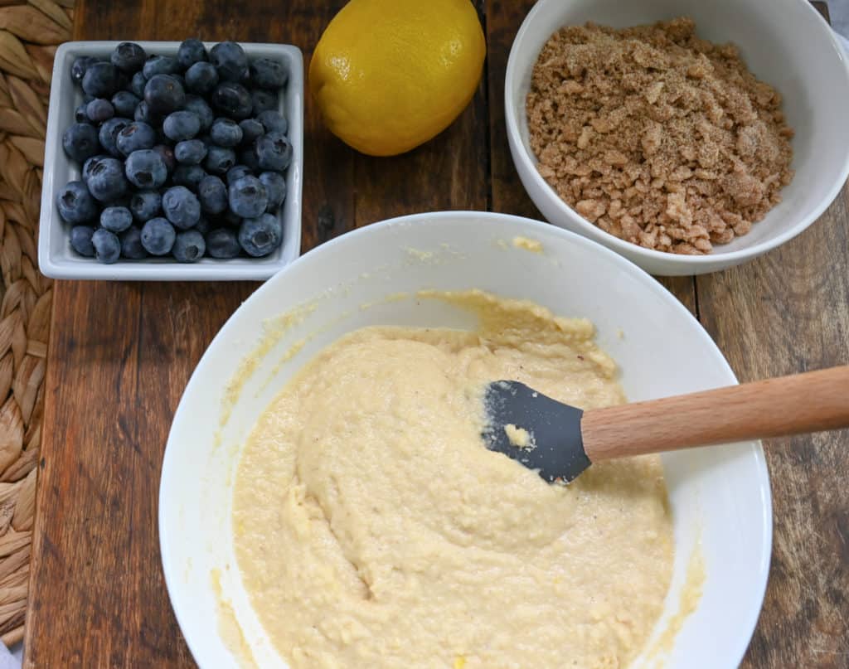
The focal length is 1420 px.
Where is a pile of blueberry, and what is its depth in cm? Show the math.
Pixel: (177, 154)
Opposite edges: (63, 219), (287, 78)
Apparent size = √((287 - 63)² + (219 - 78)²) = 265 px
Actual size ≈ 10.6 cm
Depth = focal length × actual size / apparent size = 1420 × 10.6 / 265 = 56.8 cm
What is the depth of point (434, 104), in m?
0.568
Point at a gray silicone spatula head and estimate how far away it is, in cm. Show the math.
Pixel: (535, 430)
Opposite edges: (484, 391), (584, 469)
Apparent size = √((584 - 484)² + (469 - 391)²) = 127 px
Actual size ≈ 5.0 cm
Depth = focal length × actual size / apparent size = 1420 × 5.0 / 127 = 55.9 cm
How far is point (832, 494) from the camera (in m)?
0.593
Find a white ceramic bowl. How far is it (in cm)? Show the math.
Pixel: (161, 269)
Opposite edges: (43, 191), (303, 164)
Apparent size = √((303 - 43)² + (191 - 164)²) = 261 px
Actual size ≈ 10.5 cm
Depth = focal length × actual size / apparent size = 1420 × 10.5 / 261 = 57.1 cm
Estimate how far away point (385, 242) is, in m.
0.565
